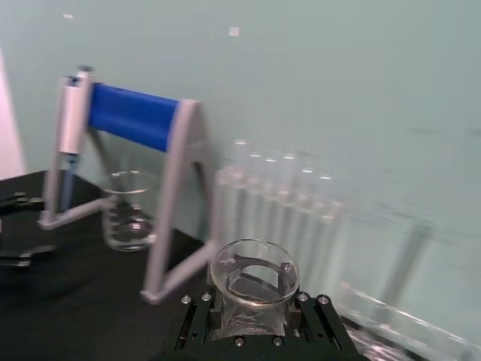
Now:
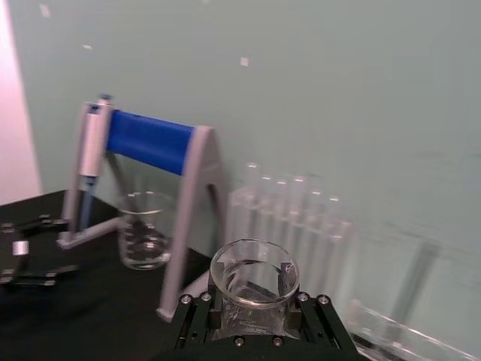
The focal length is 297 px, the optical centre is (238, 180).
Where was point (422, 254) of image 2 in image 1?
[414, 236]
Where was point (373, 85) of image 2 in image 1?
[370, 56]
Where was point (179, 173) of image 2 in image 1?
[164, 149]
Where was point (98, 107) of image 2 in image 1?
[78, 80]
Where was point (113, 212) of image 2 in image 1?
[97, 192]
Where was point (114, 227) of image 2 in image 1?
[98, 208]
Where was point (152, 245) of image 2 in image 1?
[138, 226]
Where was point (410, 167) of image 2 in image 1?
[406, 145]
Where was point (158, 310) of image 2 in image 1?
[141, 292]
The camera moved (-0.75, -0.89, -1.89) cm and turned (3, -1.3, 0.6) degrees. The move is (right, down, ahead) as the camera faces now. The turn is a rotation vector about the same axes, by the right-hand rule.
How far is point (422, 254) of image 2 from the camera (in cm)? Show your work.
Same point in image 1: (414, 236)
Lens distortion: small
With the camera's turn undone = (414, 236) rotated by (-3, 1.3, -0.6) degrees = (426, 251)
Disparity in x = 426 − 422 = 4 px, too small to triangulate
Estimated depth ≈ 34.9 cm
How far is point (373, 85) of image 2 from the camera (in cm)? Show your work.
Same point in image 1: (370, 56)
Lens distortion: small
With the camera's turn undone = (370, 56) rotated by (-3, 1.3, -0.6) degrees = (374, 71)
Disparity in y = 71 − 85 = -14 px
Pixels from centre = 71 − 180 = -109 px
Depth = (focal length × move down − pixels from centre × move ahead) ÷ disparity = (297 × (-0.89) − (-109) × (-1.89)) ÷ (-14) = (-264.33 − 206.01) ÷ (-14) = -470.34 ÷ (-14) = 33.6 cm
